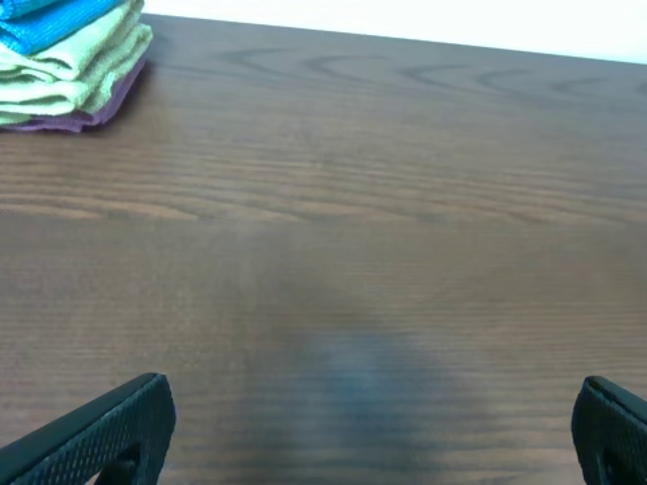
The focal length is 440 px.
<question>How do I get my jaws over to the cloth located at 30,33? Need all three directions. Answer in cm.</question>
<answer>22.2 centimeters left, 7.1 centimeters up and 24.4 centimeters forward</answer>
